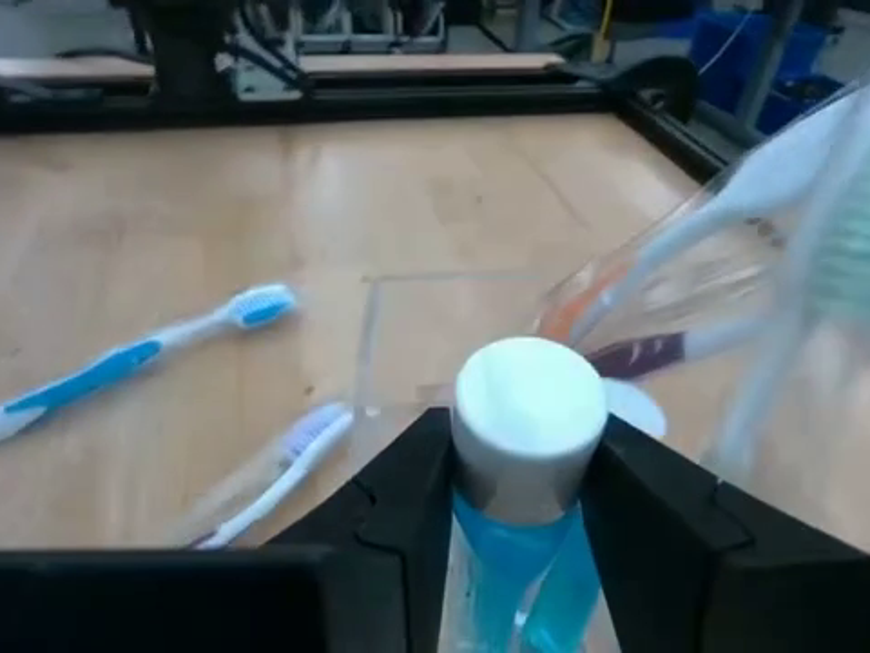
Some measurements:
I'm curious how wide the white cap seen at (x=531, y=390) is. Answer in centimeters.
2.2
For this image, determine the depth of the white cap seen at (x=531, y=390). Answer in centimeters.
9.0
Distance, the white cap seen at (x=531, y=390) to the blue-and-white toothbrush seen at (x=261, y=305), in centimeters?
21.5
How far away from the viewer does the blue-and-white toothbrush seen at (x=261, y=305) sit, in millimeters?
277
